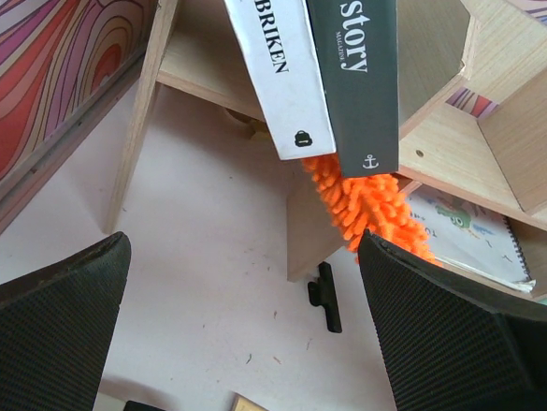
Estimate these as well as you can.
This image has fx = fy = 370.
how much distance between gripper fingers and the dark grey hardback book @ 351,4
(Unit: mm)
120mm

